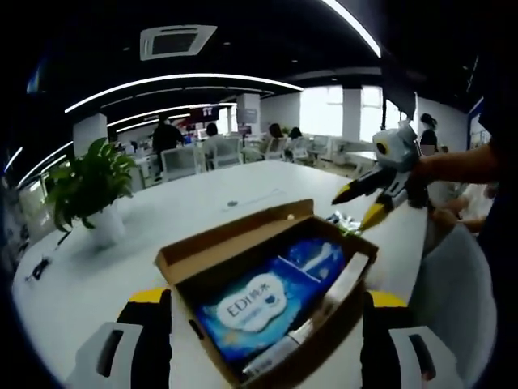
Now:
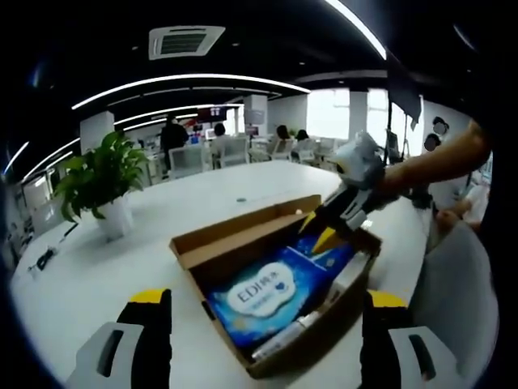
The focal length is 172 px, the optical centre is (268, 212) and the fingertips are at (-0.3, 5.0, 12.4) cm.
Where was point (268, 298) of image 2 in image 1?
[258, 312]
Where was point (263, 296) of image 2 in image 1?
[253, 310]
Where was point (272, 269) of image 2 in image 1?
[262, 281]
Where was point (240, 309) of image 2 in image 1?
[230, 323]
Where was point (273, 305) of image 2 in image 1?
[264, 320]
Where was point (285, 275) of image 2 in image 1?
[275, 288]
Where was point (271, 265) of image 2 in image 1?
[261, 276]
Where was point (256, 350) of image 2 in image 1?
[247, 365]
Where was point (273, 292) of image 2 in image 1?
[264, 305]
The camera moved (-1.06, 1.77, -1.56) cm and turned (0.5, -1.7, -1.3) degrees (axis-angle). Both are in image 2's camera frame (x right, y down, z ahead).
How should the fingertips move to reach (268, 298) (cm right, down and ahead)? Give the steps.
In image 1: (258, 312)
Lens distortion: too large to triangulate
Depth by eye ≈ 22.4 cm
Right of the camera ≈ 0.0 cm
Down from the camera ≈ 12.2 cm
Offset = (right, down, depth) − fingertips = (0.0, 12.2, 22.4) − (-0.3, 5.0, 12.4) = (0.3, 7.2, 10.0) cm
Between the fingers? no
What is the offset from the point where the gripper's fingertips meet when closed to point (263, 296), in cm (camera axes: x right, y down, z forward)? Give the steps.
In image 1: (253, 310)
Lens distortion: too large to triangulate
Depth by eye ≈ 22.7 cm
Right of the camera ≈ -0.7 cm
Down from the camera ≈ 12.0 cm
Offset = (right, down, depth) − fingertips = (-0.7, 12.0, 22.7) − (-0.3, 5.0, 12.4) = (-0.4, 7.0, 10.3) cm
Between the fingers? no
